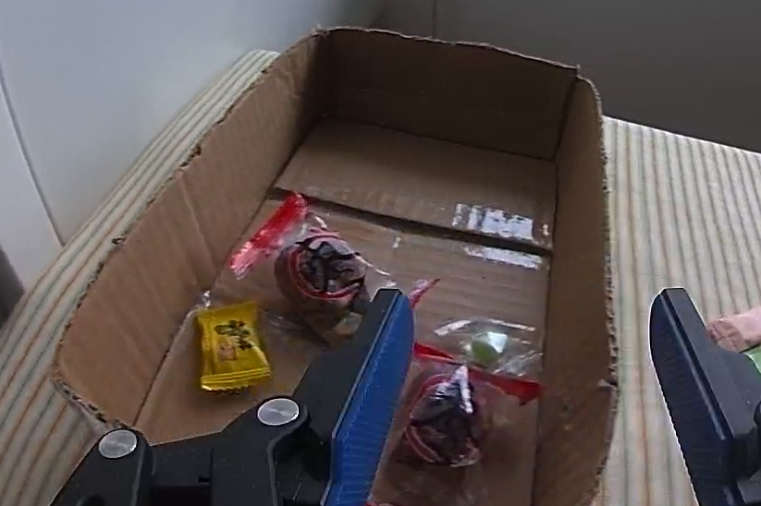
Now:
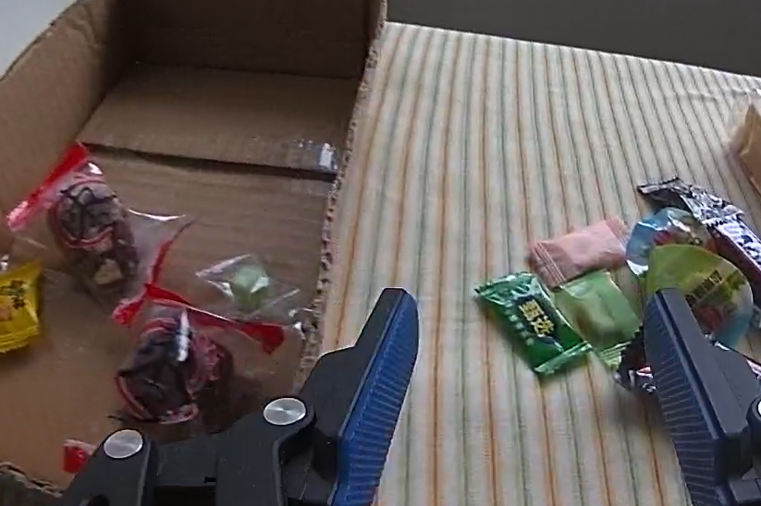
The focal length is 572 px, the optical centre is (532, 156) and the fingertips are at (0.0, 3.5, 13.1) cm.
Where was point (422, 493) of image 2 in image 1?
out of view
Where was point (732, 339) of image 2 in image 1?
out of view
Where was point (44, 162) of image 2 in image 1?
[248, 206]
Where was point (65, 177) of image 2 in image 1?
[290, 227]
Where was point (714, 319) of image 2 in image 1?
out of view
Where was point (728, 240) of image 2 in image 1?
out of view
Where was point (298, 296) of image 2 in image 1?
[531, 357]
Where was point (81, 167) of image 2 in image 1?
[306, 218]
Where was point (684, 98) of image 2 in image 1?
out of view
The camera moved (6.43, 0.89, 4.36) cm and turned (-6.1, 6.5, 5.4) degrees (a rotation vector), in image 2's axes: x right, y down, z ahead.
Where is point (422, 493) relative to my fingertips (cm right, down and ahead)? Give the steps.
Same point in image 1: out of view, so can't triangulate
Depth by eye ≈ 15.4 cm
Right of the camera ≈ -3.5 cm
Down from the camera ≈ 10.6 cm
From the fingertips = (right, down, depth) - fingertips = (-3.5, 10.6, 15.4) - (0.0, 3.5, 13.1) = (-3.5, 7.1, 2.3) cm
Between the fingers? no
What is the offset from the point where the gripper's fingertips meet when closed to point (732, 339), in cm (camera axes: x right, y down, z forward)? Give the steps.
Same point in image 1: out of view, so can't triangulate
Depth by eye ≈ 21.1 cm
Right of the camera ≈ 8.0 cm
Down from the camera ≈ 7.4 cm
From the fingertips = (right, down, depth) - fingertips = (8.0, 7.4, 21.1) - (0.0, 3.5, 13.1) = (8.0, 3.9, 8.0) cm
Between the fingers? no
